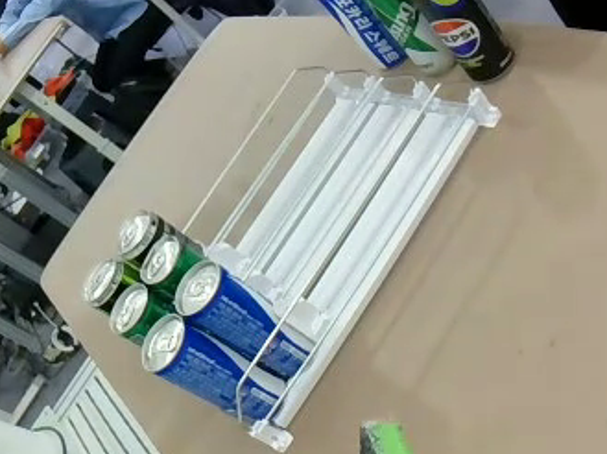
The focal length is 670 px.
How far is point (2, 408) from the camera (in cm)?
307.4
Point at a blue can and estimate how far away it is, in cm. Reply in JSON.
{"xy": [181, 355], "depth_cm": 53.0}
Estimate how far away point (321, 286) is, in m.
0.646
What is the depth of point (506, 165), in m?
0.561
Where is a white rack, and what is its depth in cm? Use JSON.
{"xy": [329, 211], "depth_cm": 69.6}
